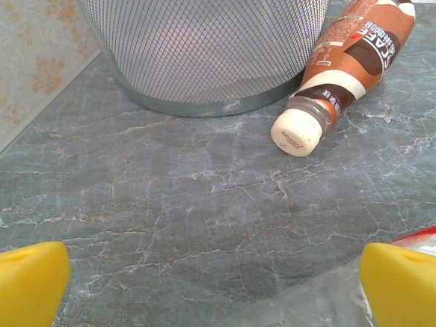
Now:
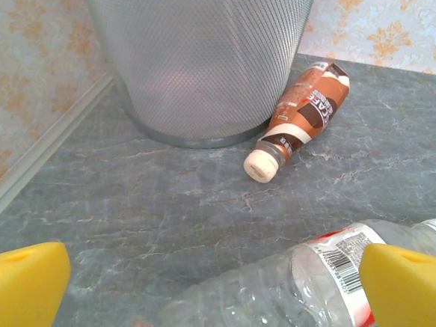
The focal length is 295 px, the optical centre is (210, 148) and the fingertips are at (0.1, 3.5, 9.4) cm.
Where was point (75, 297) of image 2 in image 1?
out of view
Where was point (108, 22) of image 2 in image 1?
out of view
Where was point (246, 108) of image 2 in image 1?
[270, 60]
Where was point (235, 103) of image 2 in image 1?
[256, 54]
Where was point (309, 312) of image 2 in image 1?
out of view
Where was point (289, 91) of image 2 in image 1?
[328, 30]
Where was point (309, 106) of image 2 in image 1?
[363, 44]
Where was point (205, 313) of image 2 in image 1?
out of view
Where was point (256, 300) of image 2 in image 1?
out of view
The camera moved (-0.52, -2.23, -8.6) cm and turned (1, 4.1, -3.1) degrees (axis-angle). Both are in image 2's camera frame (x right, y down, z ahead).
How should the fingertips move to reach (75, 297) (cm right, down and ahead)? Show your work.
Same point in image 1: out of view, so can't triangulate
Depth ≈ 23.0 cm
Right of the camera ≈ -10.6 cm
Down from the camera ≈ 11.8 cm
Offset = (right, down, depth) - fingertips = (-10.6, 11.8, 23.0) - (0.1, 3.5, 9.4) = (-10.7, 8.3, 13.6) cm
Would closing now pinch that exact spot? no
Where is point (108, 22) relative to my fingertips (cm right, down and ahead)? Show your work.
Same point in image 1: out of view, so can't triangulate
Depth ≈ 23.7 cm
Right of the camera = (x - centre x) · depth / focal length = (108 - 210) · 23.7 / 295 = -8.2 cm
Down from the camera = (y - centre y) · depth / focal length = (22 - 148) · 23.7 / 295 = -10.1 cm
Offset = (right, down, depth) - fingertips = (-8.2, -10.1, 23.7) - (0.1, 3.5, 9.4) = (-8.3, -13.6, 14.3) cm
Would closing now pinch that exact spot? no
